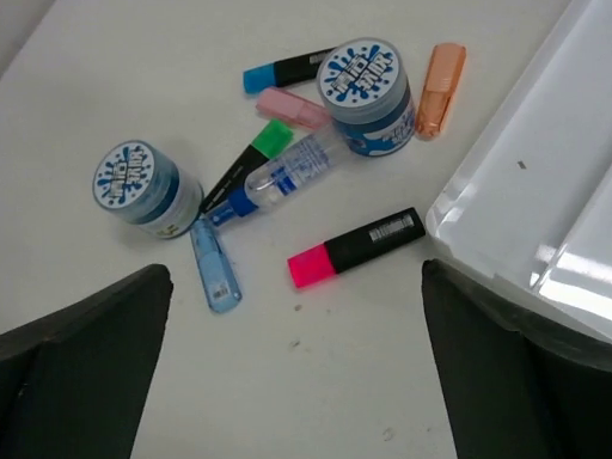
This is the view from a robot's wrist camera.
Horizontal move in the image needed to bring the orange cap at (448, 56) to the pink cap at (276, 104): left.
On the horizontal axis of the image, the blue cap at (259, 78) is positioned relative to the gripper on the left.
